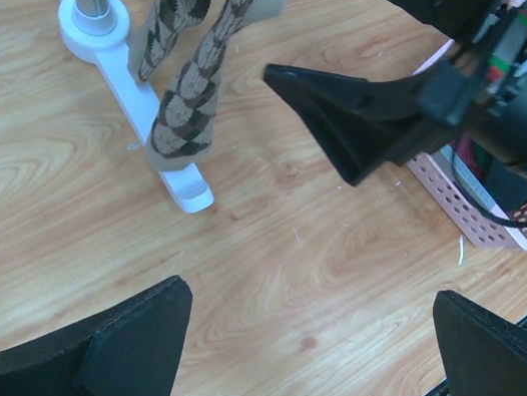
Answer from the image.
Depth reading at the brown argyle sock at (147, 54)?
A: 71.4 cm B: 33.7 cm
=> B: 33.7 cm
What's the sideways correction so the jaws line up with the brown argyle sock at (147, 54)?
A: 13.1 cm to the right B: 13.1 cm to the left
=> B: 13.1 cm to the left
